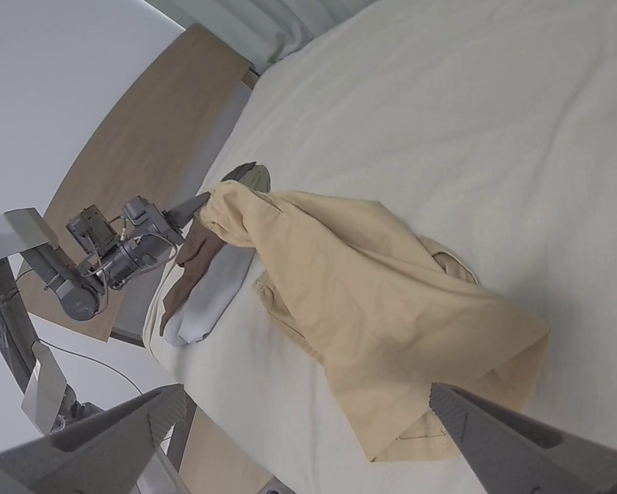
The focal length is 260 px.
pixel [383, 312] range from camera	21.7 cm.
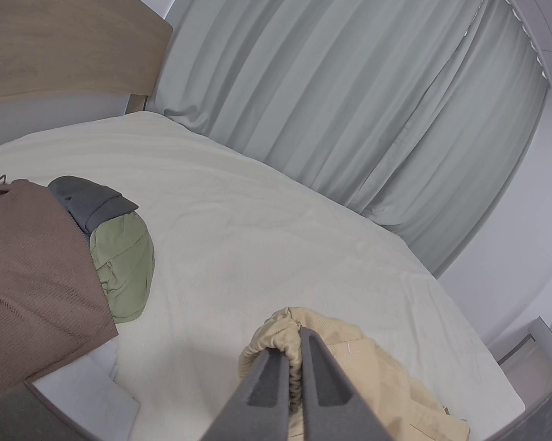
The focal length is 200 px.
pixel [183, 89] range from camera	86.3 cm.
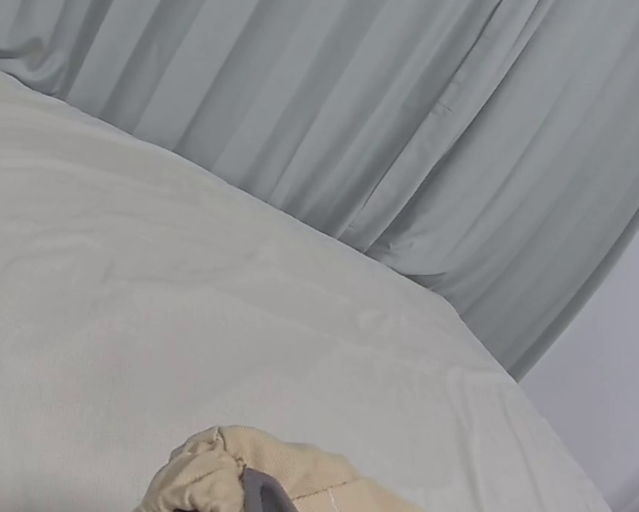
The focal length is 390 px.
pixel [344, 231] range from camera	136.5 cm.
